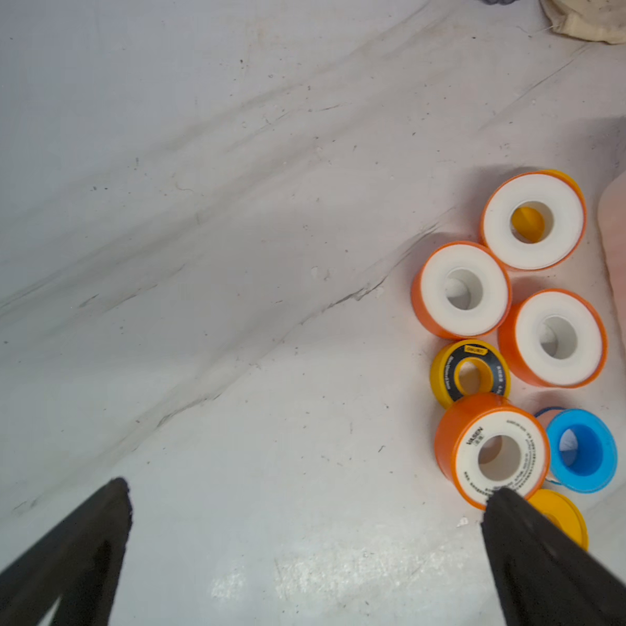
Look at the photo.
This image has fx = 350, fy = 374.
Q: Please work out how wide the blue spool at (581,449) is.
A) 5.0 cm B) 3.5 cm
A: A) 5.0 cm
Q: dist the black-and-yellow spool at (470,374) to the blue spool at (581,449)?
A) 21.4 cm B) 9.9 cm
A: B) 9.9 cm
